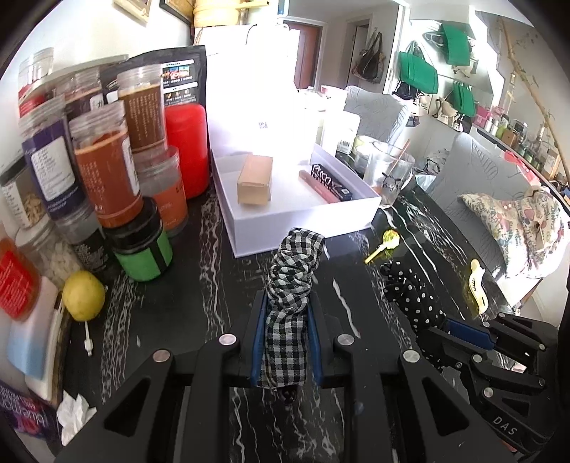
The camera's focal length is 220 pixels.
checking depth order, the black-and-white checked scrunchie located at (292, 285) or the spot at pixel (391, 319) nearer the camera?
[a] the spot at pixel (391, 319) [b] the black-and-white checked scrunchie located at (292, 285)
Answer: b
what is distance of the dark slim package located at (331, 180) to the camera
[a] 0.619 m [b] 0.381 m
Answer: b
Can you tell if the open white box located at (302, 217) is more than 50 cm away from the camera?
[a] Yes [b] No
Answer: b
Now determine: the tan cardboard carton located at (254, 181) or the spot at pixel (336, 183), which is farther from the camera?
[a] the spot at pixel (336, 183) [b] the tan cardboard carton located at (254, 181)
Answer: a
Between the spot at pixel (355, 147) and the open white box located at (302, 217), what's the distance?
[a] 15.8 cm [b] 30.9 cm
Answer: b
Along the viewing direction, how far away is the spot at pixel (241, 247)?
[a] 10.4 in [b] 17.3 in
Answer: a
